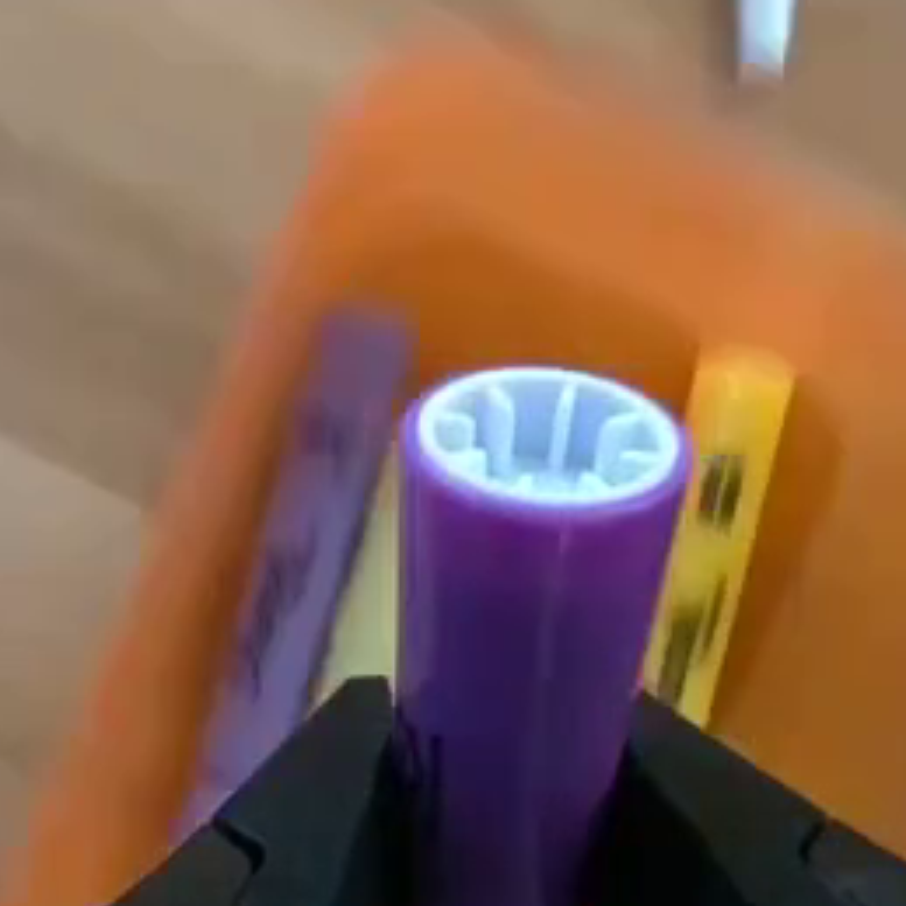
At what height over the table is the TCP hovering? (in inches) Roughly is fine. around 5 inches
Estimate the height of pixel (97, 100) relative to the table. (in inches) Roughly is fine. around 0 inches
